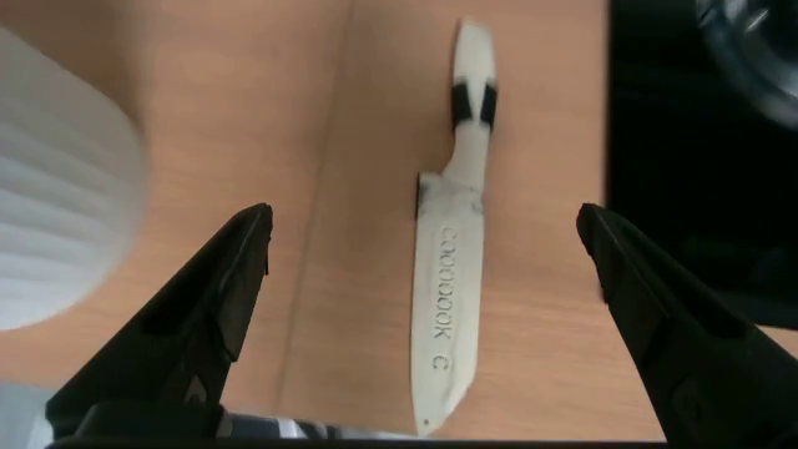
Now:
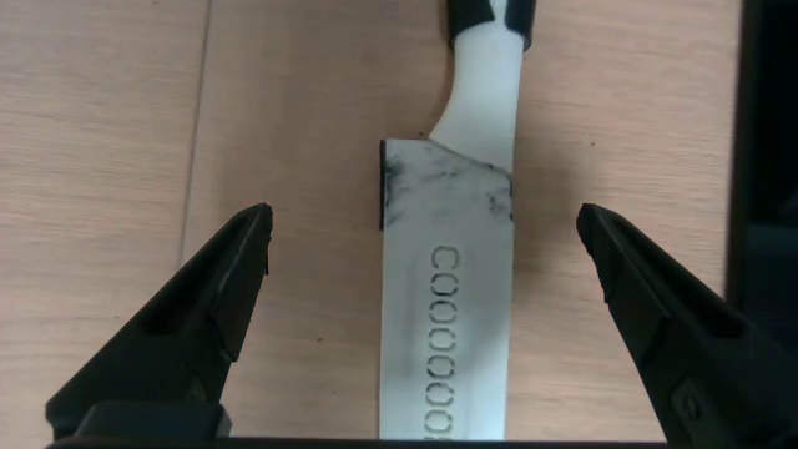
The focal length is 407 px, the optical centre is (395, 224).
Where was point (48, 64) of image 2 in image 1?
[235, 130]
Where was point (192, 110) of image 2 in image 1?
[311, 157]
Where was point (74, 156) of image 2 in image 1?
[245, 178]
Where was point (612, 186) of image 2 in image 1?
[548, 210]
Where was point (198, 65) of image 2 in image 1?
[316, 133]
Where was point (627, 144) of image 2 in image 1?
[557, 186]
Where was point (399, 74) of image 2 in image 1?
[427, 143]
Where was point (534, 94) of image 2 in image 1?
[503, 157]
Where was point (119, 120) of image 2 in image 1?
[271, 160]
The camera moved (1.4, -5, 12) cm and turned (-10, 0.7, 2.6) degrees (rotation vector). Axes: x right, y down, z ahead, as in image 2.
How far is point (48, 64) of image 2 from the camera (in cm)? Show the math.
In image 1: (235, 130)
Lens distortion: small
With the camera's turn undone = (235, 130) rotated by (10, -0.7, -2.6) degrees = (214, 59)
Parallax in x = 214 − 48 = 166 px
Pixels from centre = 214 − 395 = -181 px
Depth = (focal length × move right − pixels from centre × move ahead) ÷ parallax = (407 × 1.4 − (-181) × 12) ÷ 166 = (569.8 − (-2172)) ÷ 166 = 2741.8 ÷ 166 = 16.5 cm
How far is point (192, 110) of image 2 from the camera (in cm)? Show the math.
In image 1: (311, 157)
Lens distortion: small
With the camera's turn undone = (311, 157) rotated by (10, -0.7, -2.6) degrees = (297, 85)
Parallax in x = 297 − 192 = 105 px
Pixels from centre = 297 − 395 = -98 px
Depth = (focal length × move right − pixels from centre × move ahead) ÷ parallax = (407 × 1.4 − (-98) × 12) ÷ 105 = (569.8 − (-1176)) ÷ 105 = 1745.8 ÷ 105 = 16.6 cm
